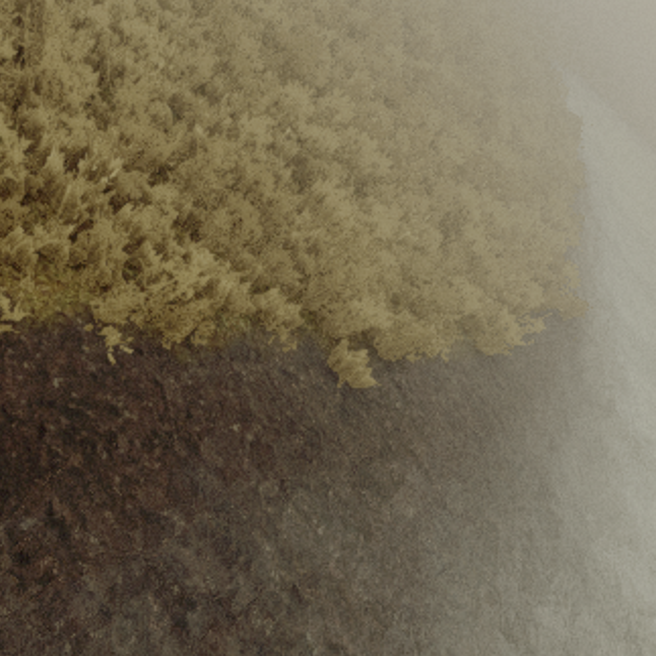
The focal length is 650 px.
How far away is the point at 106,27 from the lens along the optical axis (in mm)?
7231

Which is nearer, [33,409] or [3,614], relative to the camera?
[3,614]

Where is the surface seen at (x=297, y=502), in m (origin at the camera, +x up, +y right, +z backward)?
(-1.64, -0.30, -5.93)

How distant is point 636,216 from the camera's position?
1143 inches

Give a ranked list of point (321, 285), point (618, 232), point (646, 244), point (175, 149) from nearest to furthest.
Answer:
point (175, 149), point (321, 285), point (618, 232), point (646, 244)

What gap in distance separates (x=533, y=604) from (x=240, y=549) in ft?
14.8

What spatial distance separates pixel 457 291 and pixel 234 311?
5354mm

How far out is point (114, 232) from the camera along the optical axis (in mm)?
5637

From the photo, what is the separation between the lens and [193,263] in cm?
570

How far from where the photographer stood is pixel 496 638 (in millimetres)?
7091

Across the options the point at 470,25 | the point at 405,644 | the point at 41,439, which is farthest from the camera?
the point at 470,25

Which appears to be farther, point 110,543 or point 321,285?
point 321,285

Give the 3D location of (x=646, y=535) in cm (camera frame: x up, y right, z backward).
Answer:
(-362, 531, -1183)

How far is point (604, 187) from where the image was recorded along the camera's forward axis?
26724 mm

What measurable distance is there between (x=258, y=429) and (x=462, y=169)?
9.41 m

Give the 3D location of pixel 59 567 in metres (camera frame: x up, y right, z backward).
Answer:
(-1.59, -1.78, -3.92)

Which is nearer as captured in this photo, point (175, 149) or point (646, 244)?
point (175, 149)

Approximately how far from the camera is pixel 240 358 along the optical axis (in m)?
6.42

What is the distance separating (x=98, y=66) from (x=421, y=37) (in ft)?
34.3

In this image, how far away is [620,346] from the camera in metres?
16.9

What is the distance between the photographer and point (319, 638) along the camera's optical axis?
525cm

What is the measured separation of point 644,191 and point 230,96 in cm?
3072

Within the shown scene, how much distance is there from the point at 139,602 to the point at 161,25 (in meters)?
7.40
